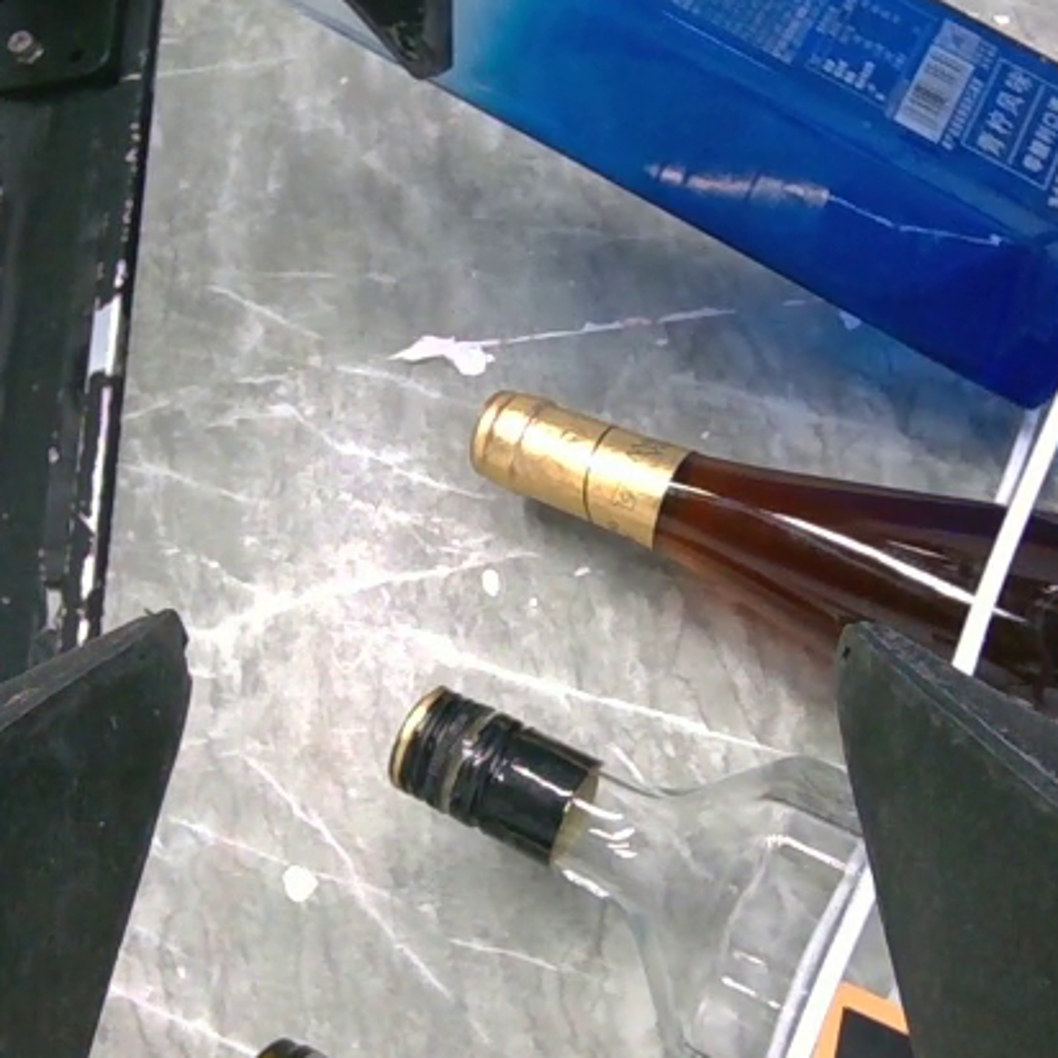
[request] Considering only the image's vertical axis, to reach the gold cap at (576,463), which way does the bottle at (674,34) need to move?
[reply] down
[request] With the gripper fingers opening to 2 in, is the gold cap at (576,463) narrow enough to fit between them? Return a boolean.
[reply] true
